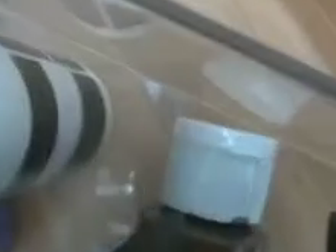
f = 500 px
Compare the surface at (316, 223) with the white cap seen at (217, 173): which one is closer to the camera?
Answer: The white cap seen at (217, 173).
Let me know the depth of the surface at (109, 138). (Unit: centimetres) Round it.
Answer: ~15 centimetres.
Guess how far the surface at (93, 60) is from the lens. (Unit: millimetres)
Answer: ~149 millimetres.
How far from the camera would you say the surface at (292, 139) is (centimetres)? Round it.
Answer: ~14 centimetres.
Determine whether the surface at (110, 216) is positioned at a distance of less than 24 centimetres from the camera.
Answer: Yes.
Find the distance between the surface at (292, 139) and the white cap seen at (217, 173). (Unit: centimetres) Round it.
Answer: ~4 centimetres.
